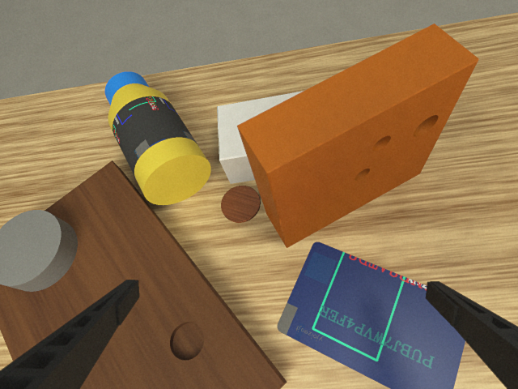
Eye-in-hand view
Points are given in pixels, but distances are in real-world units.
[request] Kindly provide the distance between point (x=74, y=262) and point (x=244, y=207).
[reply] approximately 10.5 centimetres
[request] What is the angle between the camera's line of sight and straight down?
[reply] approximately 28°
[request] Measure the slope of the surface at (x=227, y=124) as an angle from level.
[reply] approximately 0°
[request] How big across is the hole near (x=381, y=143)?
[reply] approximately 0.9 centimetres
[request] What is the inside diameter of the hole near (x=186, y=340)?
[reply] approximately 1.8 centimetres
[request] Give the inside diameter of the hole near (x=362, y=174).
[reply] approximately 0.9 centimetres
